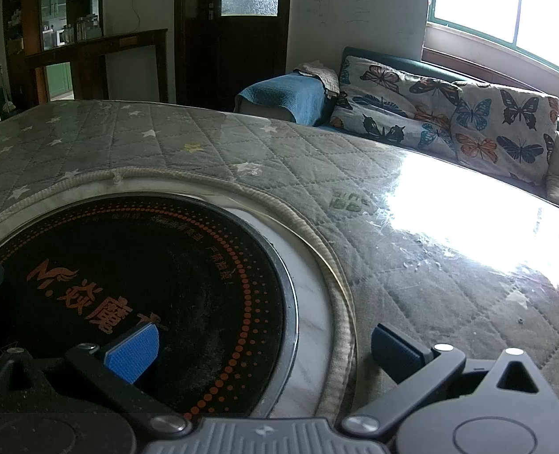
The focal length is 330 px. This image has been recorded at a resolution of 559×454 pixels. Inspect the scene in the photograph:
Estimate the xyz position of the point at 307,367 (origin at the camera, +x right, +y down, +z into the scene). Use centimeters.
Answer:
(1.4, 6.7, 14.8)

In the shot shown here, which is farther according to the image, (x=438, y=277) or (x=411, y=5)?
(x=411, y=5)

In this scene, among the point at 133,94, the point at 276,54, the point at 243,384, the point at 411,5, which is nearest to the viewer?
the point at 243,384

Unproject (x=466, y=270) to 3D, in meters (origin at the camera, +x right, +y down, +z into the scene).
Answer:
(0.135, 0.029, 0.208)

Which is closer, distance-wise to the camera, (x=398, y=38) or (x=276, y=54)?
(x=398, y=38)

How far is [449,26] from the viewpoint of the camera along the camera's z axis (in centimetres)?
179.3

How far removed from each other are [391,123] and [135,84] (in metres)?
2.009

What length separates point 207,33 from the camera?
84.63 inches

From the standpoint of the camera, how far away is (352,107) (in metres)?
1.420

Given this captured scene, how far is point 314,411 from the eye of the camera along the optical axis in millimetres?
129

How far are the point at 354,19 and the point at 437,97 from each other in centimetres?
65.9

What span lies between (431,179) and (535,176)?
4.705ft

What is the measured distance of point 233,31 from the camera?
2.057 metres

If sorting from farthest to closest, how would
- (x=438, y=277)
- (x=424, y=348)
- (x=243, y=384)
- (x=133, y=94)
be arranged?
(x=133, y=94) → (x=438, y=277) → (x=243, y=384) → (x=424, y=348)

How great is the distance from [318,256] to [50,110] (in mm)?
616

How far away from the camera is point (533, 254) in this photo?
0.757 feet

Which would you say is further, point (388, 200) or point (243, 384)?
point (388, 200)

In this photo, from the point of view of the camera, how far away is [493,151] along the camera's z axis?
1.276m

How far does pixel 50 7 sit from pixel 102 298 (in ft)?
16.590

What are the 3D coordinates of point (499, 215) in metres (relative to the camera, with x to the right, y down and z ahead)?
(0.223, -0.015, 0.280)

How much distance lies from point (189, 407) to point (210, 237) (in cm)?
12.2

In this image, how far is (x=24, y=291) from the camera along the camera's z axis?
16.2 centimetres

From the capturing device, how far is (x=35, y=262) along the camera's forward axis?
0.606 ft
